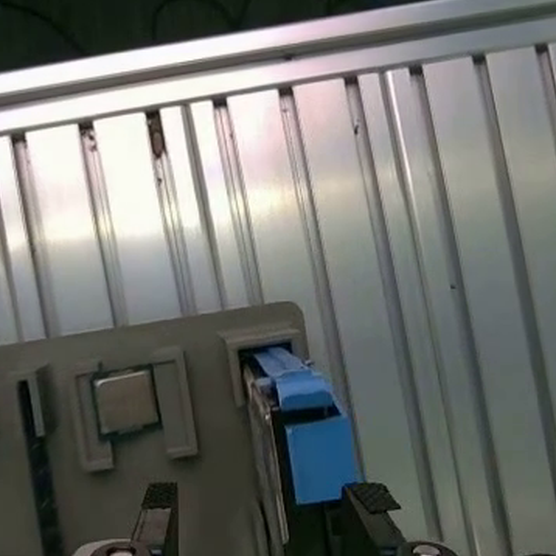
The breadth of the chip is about 32 millimeters.
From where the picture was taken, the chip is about 340 millimeters away.
